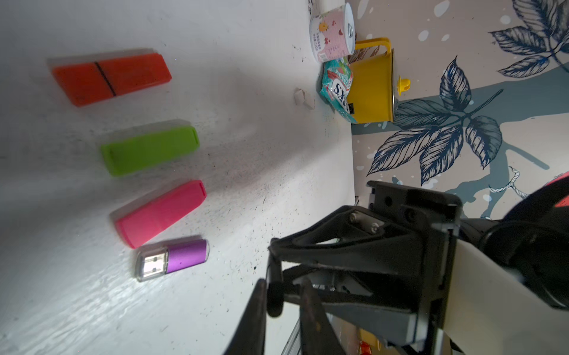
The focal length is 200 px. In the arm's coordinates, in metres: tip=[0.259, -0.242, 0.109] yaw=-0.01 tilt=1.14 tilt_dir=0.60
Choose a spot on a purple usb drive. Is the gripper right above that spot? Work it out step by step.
Purple usb drive: at (184, 256)
Where the gripper would land: (175, 257)
Gap right in the image ≈ 0.007 m
Gap up in the image ≈ -0.001 m
Image right, in the arm's axes = (cos(yaw), sin(yaw)) = (cos(-0.01), sin(-0.01)) = (1.000, -0.010)
Image up, in the arm's axes = (-sin(yaw), cos(yaw)) = (0.010, 1.000)
Move = gap right · image right + gap up · image up = 0.007 · (1.000, -0.010) + (-0.001) · (0.010, 1.000) = (0.007, -0.001) m
Target = tip + move = (0.259, -0.242) + (0.007, -0.001) = (0.266, -0.243) m
Length of the move = √(0.007² + (-0.001)²) = 0.007 m
Lined up (within 0.02 m)? 0.007 < 0.02, so yes
